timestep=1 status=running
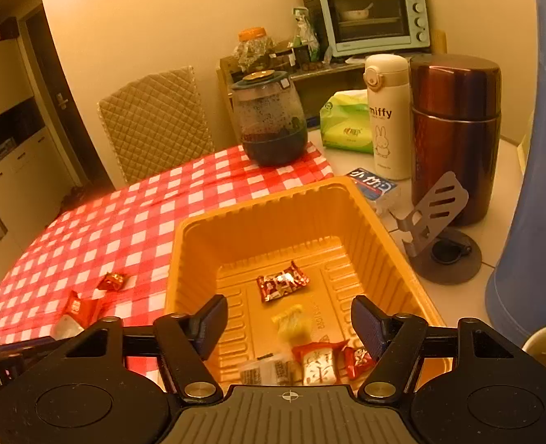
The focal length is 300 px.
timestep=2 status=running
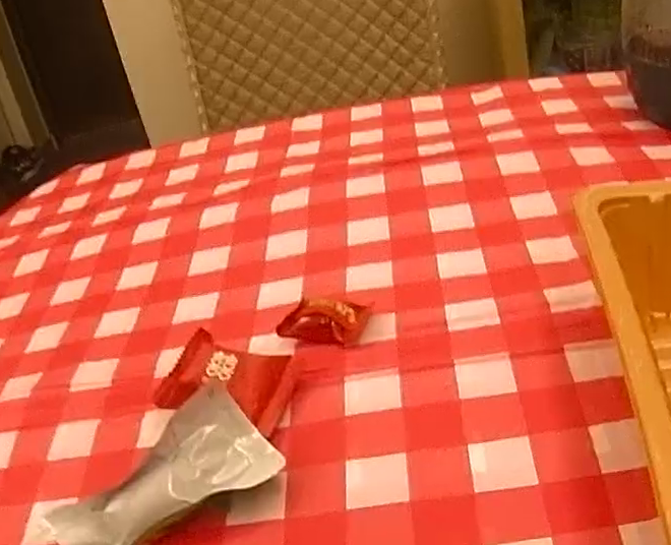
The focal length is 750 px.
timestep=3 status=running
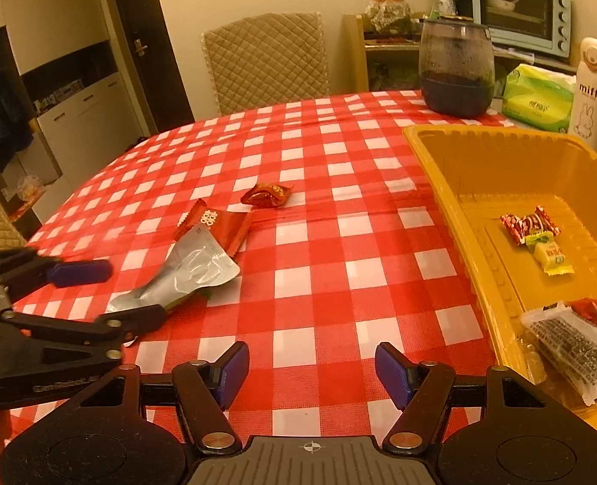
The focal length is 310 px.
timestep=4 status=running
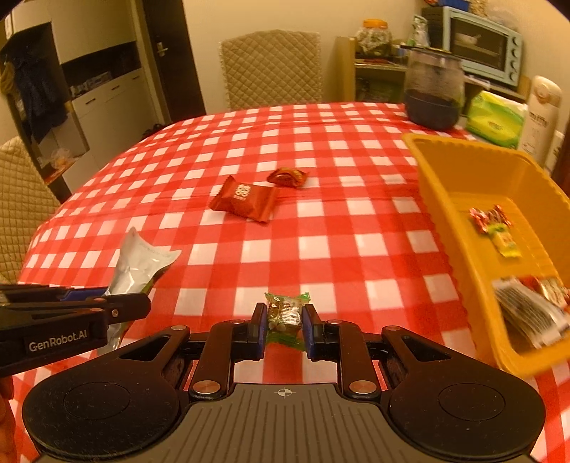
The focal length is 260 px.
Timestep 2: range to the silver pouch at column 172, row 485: 0.313 m
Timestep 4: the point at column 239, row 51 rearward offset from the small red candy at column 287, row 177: 0.581 m
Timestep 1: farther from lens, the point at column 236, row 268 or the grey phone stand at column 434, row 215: the point at column 236, row 268
